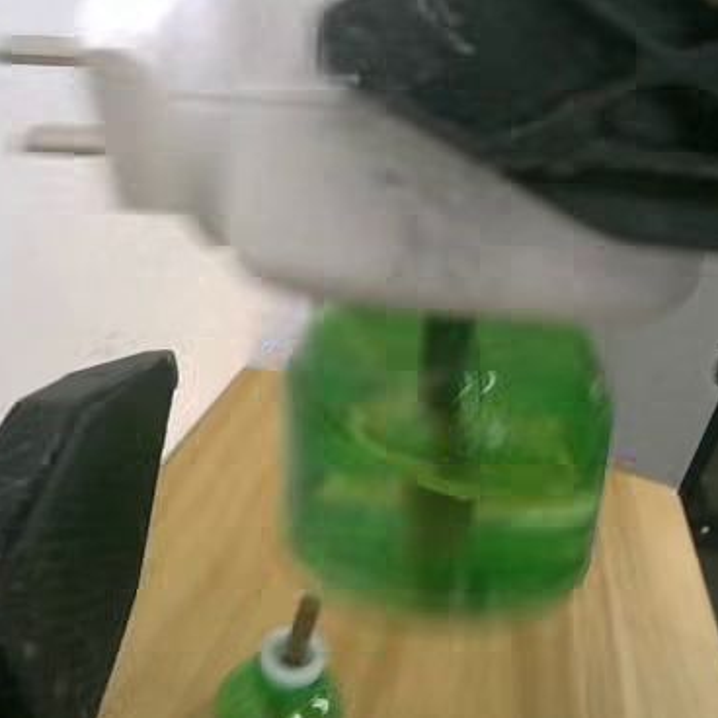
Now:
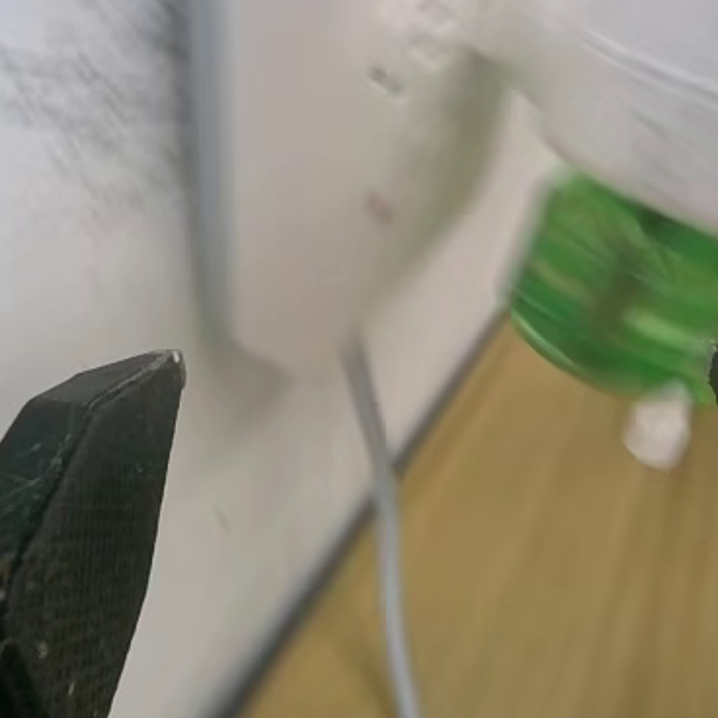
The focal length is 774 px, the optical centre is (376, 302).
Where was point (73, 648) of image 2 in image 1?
on the gripper
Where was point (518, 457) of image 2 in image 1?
out of view
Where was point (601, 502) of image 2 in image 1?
out of view
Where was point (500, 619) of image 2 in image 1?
out of view
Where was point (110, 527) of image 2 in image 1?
on the gripper
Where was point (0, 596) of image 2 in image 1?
on the gripper
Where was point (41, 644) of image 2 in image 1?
on the gripper
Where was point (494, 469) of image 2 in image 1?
out of view
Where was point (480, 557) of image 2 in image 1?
out of view
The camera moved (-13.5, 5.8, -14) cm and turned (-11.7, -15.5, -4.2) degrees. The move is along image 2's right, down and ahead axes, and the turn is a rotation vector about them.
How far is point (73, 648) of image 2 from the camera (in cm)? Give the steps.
Match in image 1: it moves with the camera, so can't triangulate
Depth ≈ 6.8 cm
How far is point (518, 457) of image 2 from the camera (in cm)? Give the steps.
Match in image 1: out of view, so can't triangulate
Depth ≈ 36.7 cm
